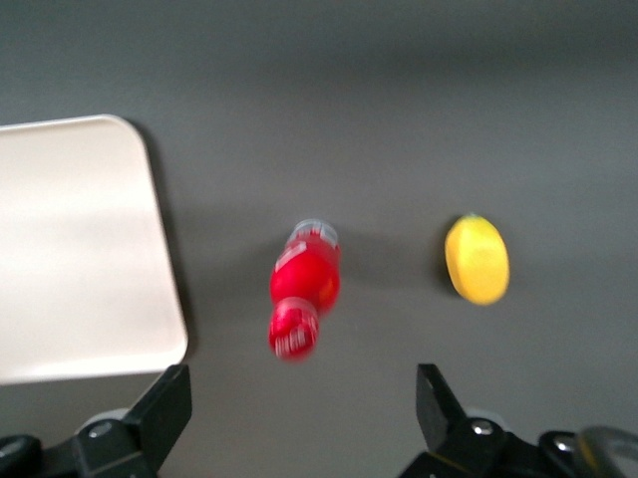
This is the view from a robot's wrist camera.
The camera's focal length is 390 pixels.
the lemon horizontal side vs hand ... Right
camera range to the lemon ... 0.33 m
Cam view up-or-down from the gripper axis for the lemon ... Up
